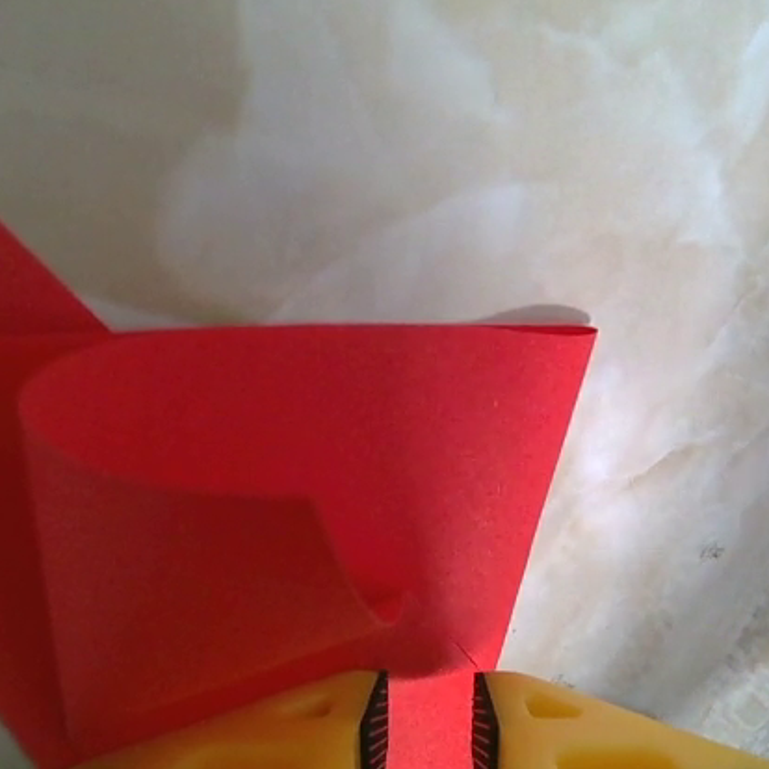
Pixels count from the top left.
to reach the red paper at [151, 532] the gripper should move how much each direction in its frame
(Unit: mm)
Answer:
left: 23 millimeters, then up: 38 millimeters, then back: 19 millimeters
